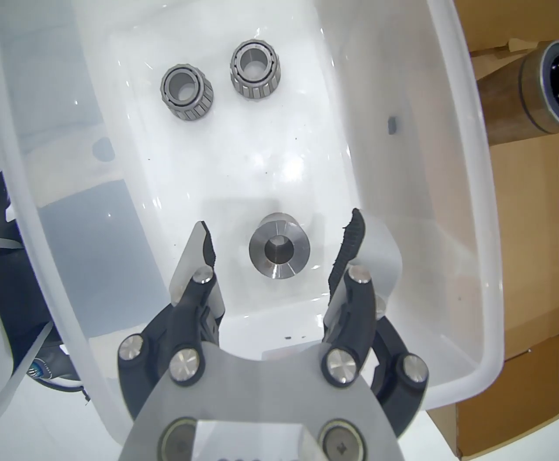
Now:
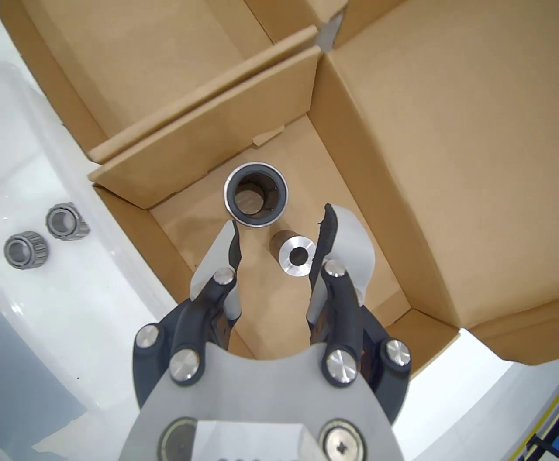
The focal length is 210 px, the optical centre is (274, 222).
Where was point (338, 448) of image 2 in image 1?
on the gripper
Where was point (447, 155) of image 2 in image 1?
out of view
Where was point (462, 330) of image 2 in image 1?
out of view
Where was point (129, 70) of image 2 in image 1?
out of view
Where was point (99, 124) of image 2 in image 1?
out of view
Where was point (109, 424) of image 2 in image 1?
hidden
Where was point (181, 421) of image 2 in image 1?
on the gripper
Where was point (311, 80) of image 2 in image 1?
out of view
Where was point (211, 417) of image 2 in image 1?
on the gripper
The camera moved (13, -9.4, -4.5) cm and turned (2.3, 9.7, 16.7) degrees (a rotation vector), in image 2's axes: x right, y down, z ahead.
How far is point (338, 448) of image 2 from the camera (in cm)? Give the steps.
Same point in image 1: it moves with the camera, so can't triangulate
Depth ≈ 4.4 cm
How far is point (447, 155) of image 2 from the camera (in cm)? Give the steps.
Same point in image 1: out of view, so can't triangulate
Depth ≈ 16.2 cm
